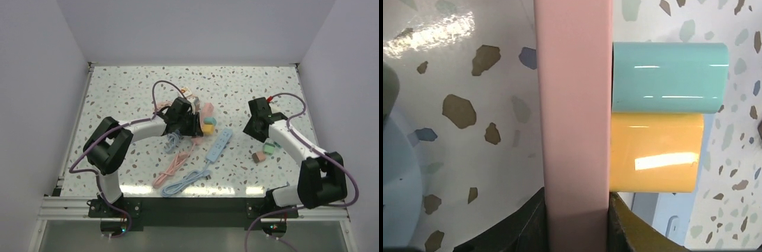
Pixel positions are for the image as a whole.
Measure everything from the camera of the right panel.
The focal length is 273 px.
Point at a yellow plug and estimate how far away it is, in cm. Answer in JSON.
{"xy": [655, 153], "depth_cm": 12.4}
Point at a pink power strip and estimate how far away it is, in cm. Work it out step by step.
Pixel: (573, 117)
Endpoints: (543, 145), (608, 145)
Span in the image = 608 − 543 = 65 px
True span ≈ 2.5 cm
Distance from the camera = focal length × true span ÷ span in the image = 273 × 2.5 ÷ 65 = 10.5 cm
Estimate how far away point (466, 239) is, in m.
0.158
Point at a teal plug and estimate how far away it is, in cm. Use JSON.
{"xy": [670, 76], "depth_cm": 10.9}
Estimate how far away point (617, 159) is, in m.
0.124
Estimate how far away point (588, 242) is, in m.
0.116
